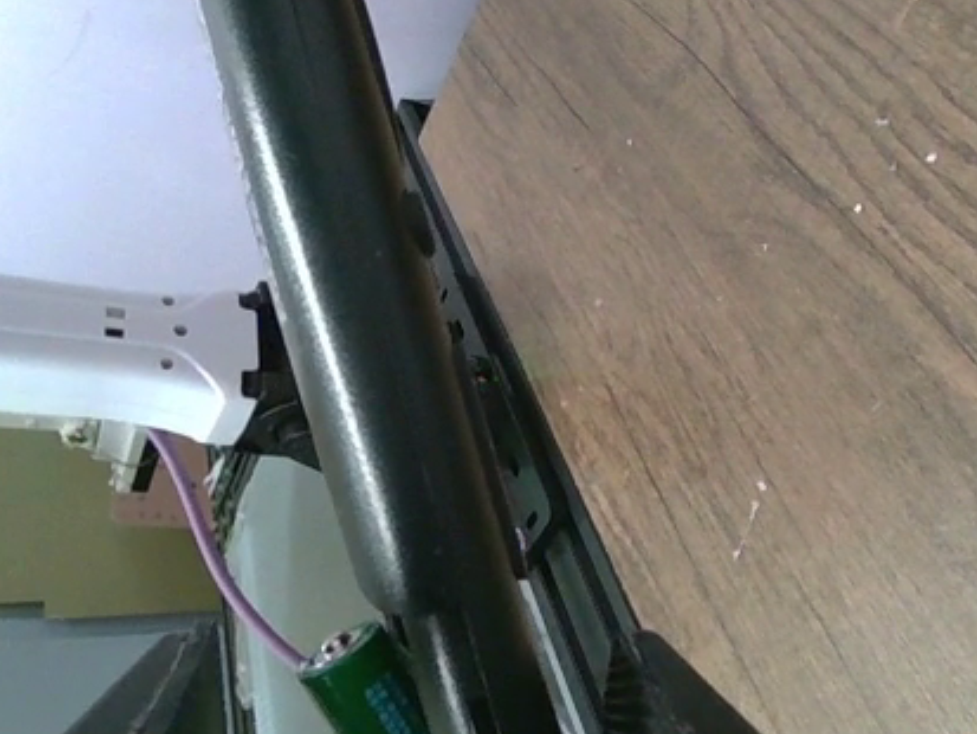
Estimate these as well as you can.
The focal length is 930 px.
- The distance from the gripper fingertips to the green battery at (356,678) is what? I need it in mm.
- About 11 mm.
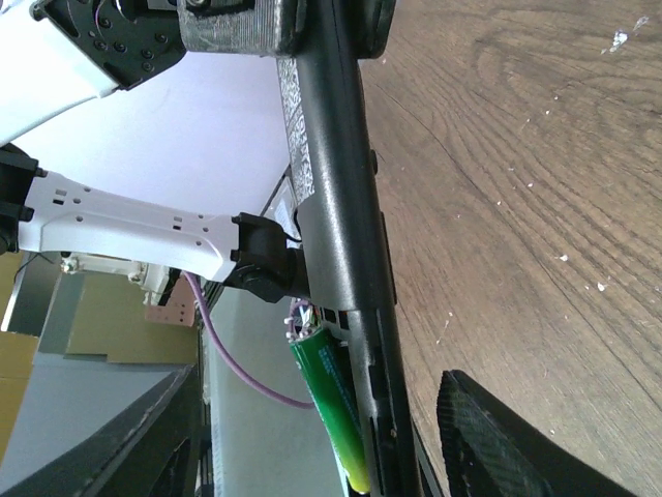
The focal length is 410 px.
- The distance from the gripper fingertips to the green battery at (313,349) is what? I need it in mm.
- About 12 mm.
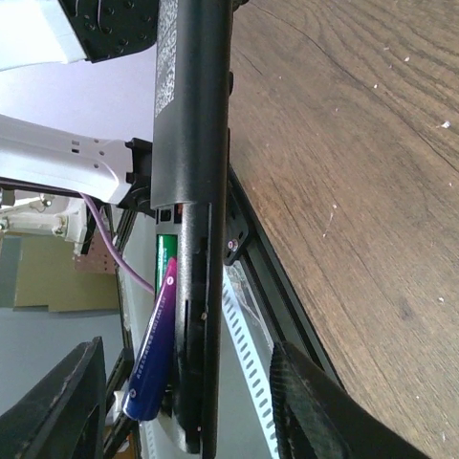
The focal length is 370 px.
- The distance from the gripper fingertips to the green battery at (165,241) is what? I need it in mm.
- About 34 mm.
